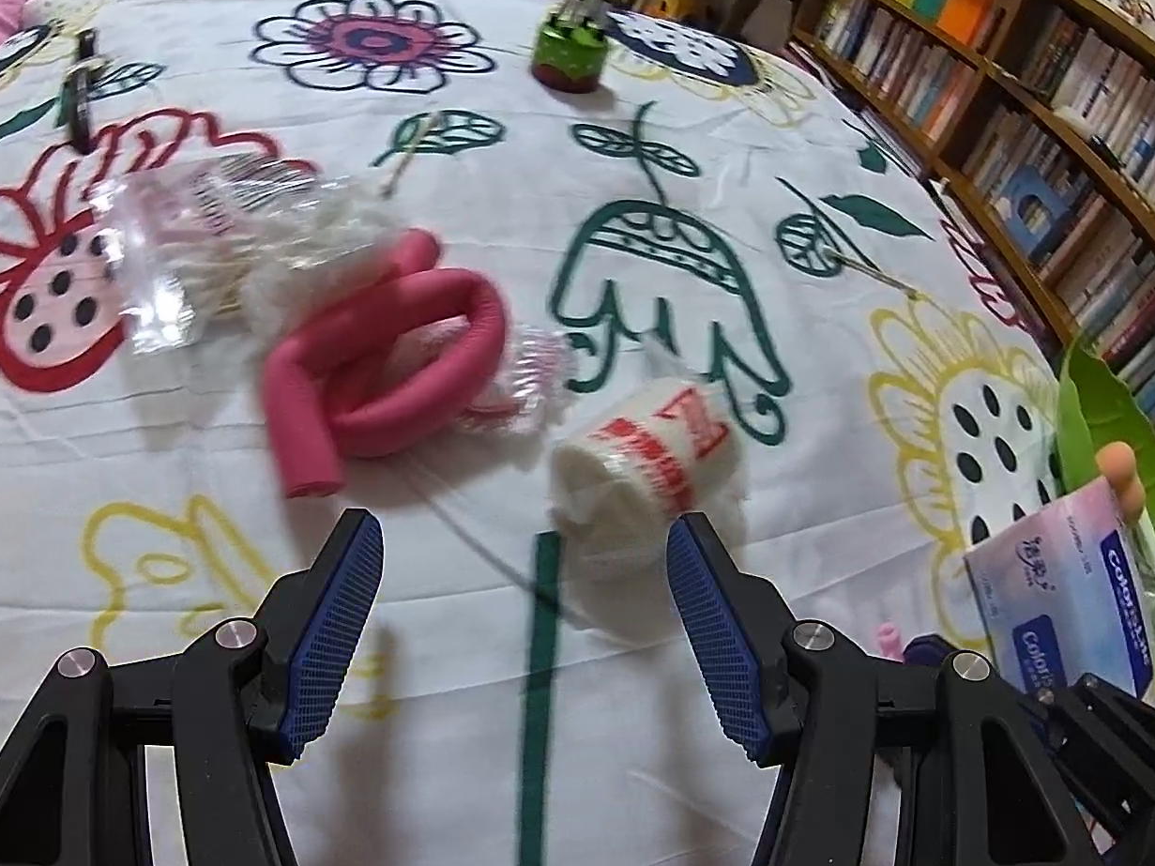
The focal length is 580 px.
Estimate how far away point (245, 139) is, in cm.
22.2
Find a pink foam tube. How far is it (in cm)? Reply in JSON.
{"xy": [309, 443], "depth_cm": 12.8}
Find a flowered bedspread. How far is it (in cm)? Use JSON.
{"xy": [464, 743], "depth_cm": 11.3}
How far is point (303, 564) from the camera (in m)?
0.130
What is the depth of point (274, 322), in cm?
14.1
